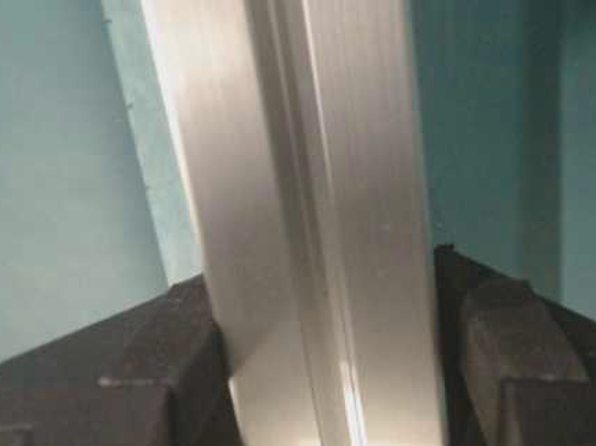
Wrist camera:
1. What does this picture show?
A silvery metal bar with grooves along its length sits between two dark gripper fingers, against a blue-green background.
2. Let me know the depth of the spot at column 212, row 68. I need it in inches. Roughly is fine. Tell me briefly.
Roughly 4 inches from the viewpoint.
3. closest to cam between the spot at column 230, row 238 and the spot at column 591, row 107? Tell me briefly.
Pretty sure it's the spot at column 230, row 238.
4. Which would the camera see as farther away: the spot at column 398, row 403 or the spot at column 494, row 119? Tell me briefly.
The spot at column 494, row 119 is further away.
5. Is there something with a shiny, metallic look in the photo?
Yes, there is.
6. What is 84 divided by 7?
84 divided by 7 is 12.
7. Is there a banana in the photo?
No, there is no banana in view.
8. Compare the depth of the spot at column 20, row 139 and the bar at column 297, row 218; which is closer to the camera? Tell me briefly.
The bar at column 297, row 218 is in front.
